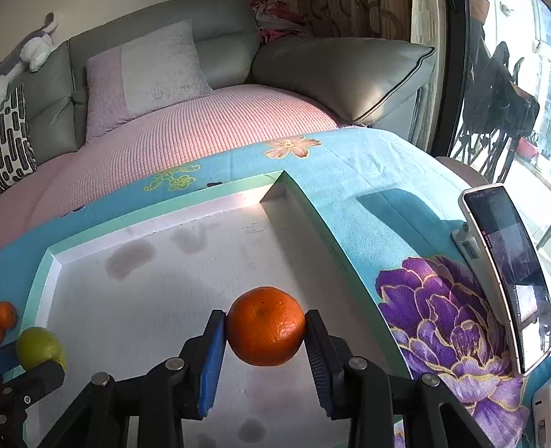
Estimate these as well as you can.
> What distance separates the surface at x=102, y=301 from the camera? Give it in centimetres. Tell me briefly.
The surface at x=102, y=301 sits 18.2 centimetres from the camera.
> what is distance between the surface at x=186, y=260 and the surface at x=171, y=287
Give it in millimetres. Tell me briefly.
Measured point to point, the surface at x=186, y=260 and the surface at x=171, y=287 are 30 millimetres apart.
